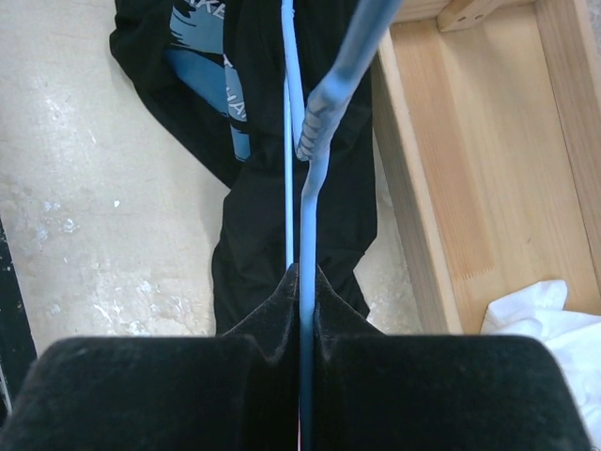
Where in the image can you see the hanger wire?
(305,188)

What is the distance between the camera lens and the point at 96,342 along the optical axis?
3.4 cm

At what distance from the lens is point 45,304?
329mm

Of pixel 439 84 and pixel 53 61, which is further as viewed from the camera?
pixel 439 84

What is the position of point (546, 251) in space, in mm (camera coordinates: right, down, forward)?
(270, 24, 412)

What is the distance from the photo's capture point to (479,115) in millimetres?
401

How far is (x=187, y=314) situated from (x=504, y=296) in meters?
0.332

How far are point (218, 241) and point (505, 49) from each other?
379 millimetres

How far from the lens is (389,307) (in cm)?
38.4

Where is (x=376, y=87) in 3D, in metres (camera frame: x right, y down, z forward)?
(0.067, -0.138, 0.357)

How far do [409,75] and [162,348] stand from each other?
0.413 metres

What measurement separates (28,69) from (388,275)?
1.287ft

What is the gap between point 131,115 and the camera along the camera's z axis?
34.4 cm

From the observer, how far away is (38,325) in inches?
12.90

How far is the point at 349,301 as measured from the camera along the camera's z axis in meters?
0.355

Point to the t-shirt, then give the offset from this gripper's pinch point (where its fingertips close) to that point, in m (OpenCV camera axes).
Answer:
(254, 216), offset (-0.041, -0.027, 0.144)

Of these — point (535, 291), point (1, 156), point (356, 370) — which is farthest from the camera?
point (535, 291)

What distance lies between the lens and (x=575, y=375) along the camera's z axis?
0.361 m

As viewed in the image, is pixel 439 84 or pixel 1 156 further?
pixel 439 84
